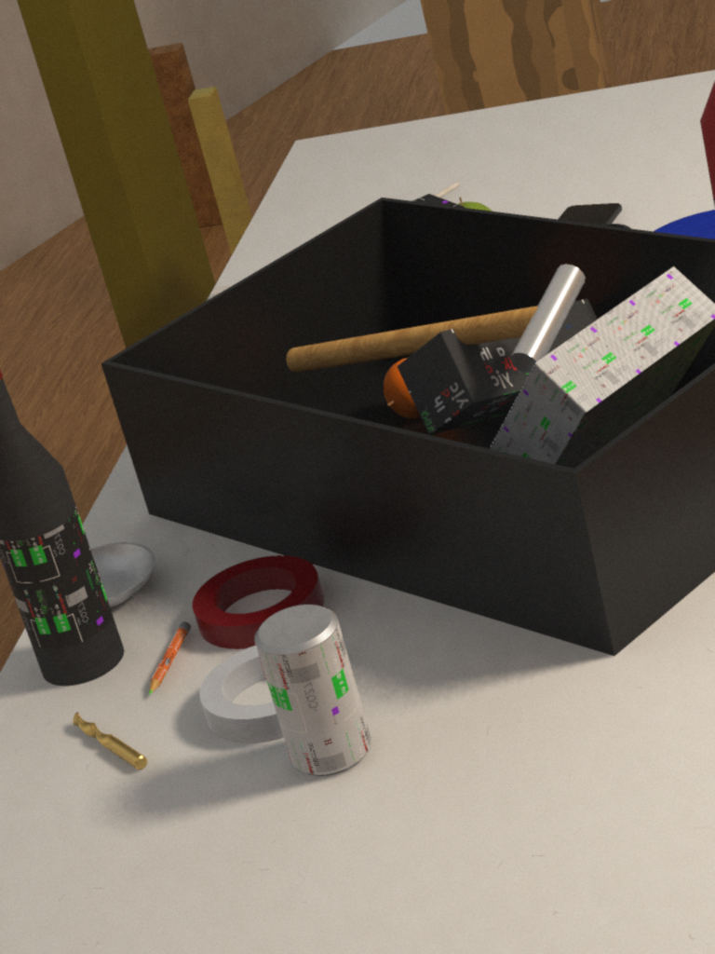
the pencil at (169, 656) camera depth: 1.89 meters
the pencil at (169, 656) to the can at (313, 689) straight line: 0.27 meters
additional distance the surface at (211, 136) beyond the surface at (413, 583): 2.41 meters
